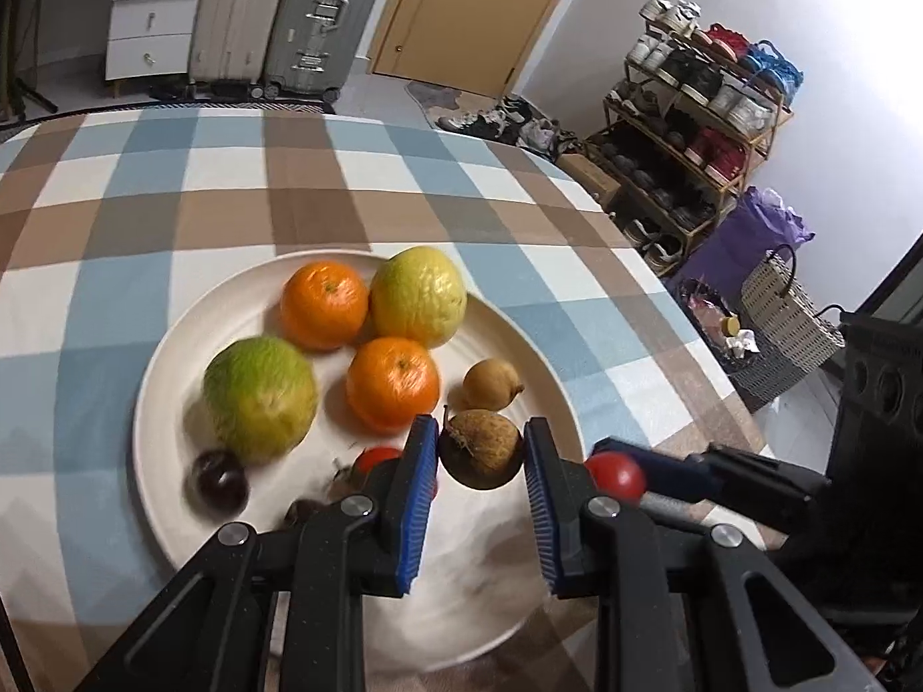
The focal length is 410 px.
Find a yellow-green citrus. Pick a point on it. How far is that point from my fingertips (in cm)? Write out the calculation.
Where the fingertips would meet: pixel (479, 428), depth ≈ 13.1 cm
Yellow-green citrus: pixel (418, 297), depth ≈ 18.4 cm
Ahead = object depth - fingertip depth = 18.4 - 13.1 = 5.3 cm
Right of the fingertips ≈ -2.8 cm
Down from the fingertips ≈ -4.5 cm
Straight-line distance = √(ahead² + right² + down²) = √(5.3² + (-2.8)² + (-4.5)²) = 7.5 cm
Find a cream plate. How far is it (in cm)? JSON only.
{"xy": [157, 370], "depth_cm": 12.4}
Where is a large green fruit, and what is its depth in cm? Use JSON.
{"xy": [260, 398], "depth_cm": 11.6}
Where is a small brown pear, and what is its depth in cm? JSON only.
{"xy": [481, 448], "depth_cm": 11.5}
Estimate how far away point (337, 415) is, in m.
0.173
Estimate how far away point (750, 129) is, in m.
1.081
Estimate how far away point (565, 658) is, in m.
0.136
